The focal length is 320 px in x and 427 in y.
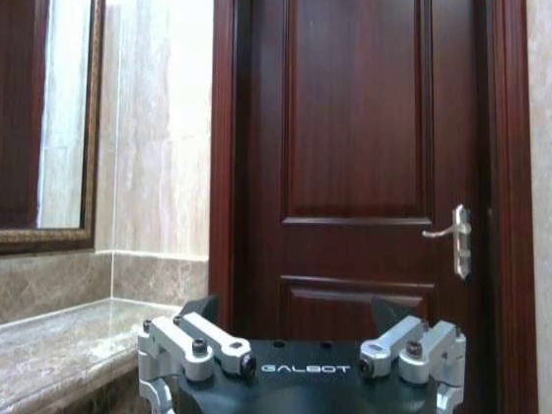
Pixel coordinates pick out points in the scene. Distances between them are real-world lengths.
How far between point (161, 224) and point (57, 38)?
638mm

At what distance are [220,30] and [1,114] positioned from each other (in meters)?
0.76

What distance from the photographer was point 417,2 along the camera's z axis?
0.90 m

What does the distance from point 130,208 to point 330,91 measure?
713 mm

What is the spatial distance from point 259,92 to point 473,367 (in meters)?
0.84

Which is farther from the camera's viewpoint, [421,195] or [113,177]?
[113,177]

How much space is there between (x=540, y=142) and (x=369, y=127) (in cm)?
39.9

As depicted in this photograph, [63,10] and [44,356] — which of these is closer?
[44,356]

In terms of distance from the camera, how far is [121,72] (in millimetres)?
1114

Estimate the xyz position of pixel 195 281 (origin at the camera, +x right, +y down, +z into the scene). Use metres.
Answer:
(-0.245, 0.169, 0.988)

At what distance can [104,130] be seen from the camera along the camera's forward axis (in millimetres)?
1063

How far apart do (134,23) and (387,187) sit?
3.106 ft

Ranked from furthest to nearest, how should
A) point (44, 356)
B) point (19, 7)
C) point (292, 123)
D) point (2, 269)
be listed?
1. point (19, 7)
2. point (292, 123)
3. point (2, 269)
4. point (44, 356)

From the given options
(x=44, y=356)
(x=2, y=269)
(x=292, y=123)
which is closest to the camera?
(x=44, y=356)

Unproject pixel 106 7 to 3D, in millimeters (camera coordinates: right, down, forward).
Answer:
(-574, -508, 1085)

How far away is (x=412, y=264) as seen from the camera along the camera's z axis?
2.884 ft

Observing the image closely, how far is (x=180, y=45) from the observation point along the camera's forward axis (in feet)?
3.50

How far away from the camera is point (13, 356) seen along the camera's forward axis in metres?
0.60

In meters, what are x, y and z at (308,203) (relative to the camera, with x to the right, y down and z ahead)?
(0.099, -0.009, 0.991)

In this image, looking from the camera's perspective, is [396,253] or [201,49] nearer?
[396,253]

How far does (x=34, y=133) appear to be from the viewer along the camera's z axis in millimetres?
1119

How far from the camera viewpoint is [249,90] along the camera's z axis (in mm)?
1055

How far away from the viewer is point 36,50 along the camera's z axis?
1.15m
